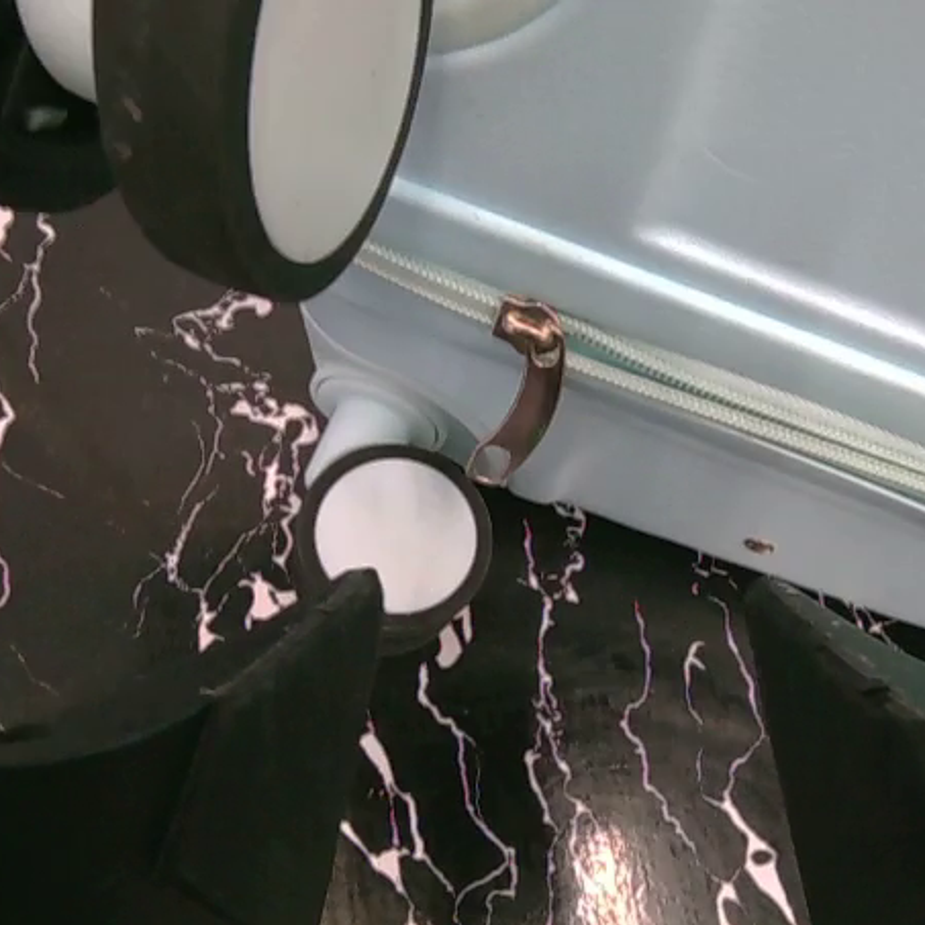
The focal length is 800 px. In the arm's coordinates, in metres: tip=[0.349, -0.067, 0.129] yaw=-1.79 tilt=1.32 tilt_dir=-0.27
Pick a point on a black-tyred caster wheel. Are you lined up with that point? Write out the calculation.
Black-tyred caster wheel: at (254, 113)
Where the gripper would land, going straight down: (502, 717)
Gap right in the picture ≈ -0.047 m
Gap up in the picture ≈ 0.022 m
Picture right, in the arm's axes = (cos(yaw), sin(yaw)) = (cos(-1.79), sin(-1.79)) = (-0.217, -0.976)
Picture up, in the arm's axes = (-sin(yaw), cos(yaw)) = (0.976, -0.217)
Move = gap right * picture right + gap up * picture up = -0.047 * (-0.217, -0.976) + 0.022 * (0.976, -0.217) = (0.032, 0.041) m
New position = tip + move = (0.349, -0.067) + (0.032, 0.041) = (0.381, -0.026) m
Distance to move = sqrt(0.032^2 + 0.041^2) = 0.052 m
Lined up (within 0.02 m)? 0.052 >= 0.02, so no
